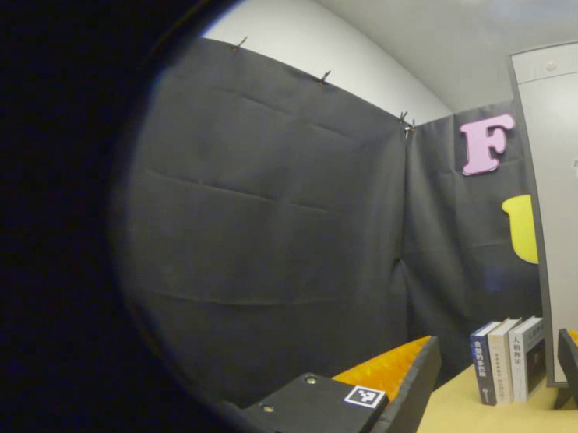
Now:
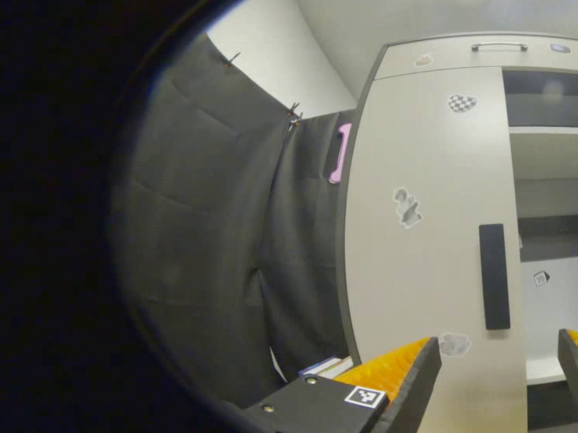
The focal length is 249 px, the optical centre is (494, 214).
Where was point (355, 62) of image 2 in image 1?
[437, 73]
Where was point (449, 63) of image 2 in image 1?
[573, 67]
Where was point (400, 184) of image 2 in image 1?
[574, 156]
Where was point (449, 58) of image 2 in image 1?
[570, 64]
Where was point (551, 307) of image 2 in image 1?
out of view
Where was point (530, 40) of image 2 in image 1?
out of view
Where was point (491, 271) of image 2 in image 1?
out of view
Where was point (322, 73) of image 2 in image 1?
[410, 85]
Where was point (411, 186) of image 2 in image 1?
out of view
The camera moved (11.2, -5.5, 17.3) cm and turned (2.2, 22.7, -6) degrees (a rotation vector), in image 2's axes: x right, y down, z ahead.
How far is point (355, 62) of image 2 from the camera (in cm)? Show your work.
In image 1: (437, 73)
Lens distortion: too large to triangulate
Depth by eye ≈ 154.6 cm
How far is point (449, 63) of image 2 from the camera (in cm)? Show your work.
In image 1: (573, 67)
Lens distortion: too large to triangulate
Depth by eye ≈ 39.4 cm
